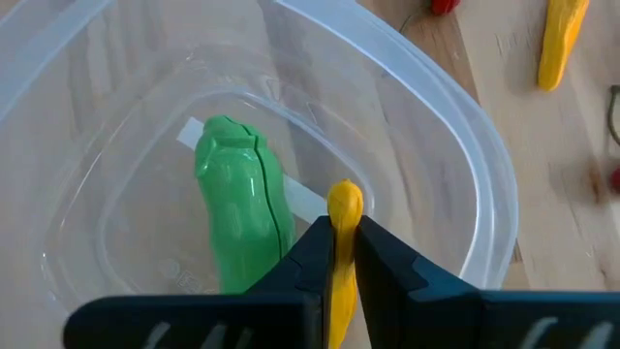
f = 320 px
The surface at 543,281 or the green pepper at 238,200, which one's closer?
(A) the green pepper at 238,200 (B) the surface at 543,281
A
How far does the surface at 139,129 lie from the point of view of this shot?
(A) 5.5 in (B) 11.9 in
A
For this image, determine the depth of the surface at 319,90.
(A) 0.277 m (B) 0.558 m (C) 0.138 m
C
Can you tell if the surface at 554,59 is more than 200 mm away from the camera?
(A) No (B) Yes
A
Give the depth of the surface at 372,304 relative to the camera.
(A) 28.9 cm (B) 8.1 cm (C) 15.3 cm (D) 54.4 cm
B
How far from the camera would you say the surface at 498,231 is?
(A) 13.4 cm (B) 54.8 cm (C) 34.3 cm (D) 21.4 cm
A
